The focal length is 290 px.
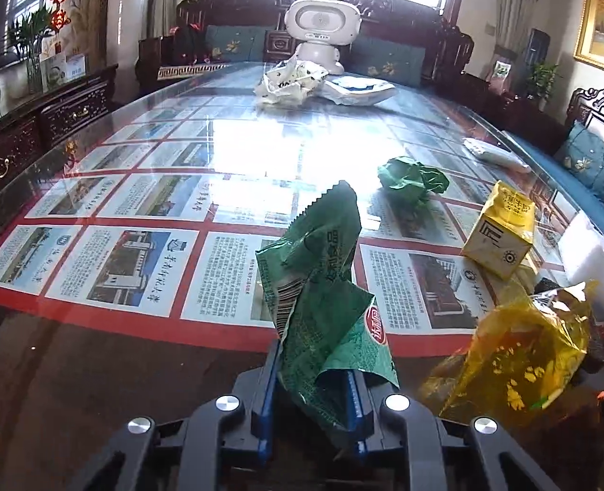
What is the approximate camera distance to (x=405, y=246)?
207 mm

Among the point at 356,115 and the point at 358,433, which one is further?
the point at 356,115

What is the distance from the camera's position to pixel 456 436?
0.06 metres

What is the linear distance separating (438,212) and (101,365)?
0.936 ft

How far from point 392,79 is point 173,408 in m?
2.13

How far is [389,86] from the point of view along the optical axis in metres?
0.57

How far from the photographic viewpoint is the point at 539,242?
25.5cm

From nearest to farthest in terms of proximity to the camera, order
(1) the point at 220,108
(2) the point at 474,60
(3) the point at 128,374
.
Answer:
1. (3) the point at 128,374
2. (1) the point at 220,108
3. (2) the point at 474,60

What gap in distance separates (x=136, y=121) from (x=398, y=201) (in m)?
0.40

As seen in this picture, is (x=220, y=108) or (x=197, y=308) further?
(x=220, y=108)

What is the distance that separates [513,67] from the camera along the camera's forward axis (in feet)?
4.28

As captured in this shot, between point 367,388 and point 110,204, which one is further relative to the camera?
point 110,204

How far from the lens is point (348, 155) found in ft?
1.06

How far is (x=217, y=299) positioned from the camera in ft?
0.50

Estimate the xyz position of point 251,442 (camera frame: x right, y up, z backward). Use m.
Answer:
(-0.013, -0.050, -0.062)

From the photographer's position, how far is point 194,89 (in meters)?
0.56

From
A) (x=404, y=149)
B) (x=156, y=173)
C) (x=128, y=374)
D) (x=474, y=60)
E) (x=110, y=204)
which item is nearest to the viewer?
(x=128, y=374)

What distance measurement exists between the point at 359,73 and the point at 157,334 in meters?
2.07

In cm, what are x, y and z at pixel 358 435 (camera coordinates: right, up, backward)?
(1.6, -5.3, -6.9)

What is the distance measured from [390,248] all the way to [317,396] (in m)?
0.13

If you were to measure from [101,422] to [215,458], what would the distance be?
3.38 inches

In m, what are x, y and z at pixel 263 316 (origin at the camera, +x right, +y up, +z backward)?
(-0.020, -0.036, -0.148)

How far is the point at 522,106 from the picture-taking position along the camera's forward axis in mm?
1166
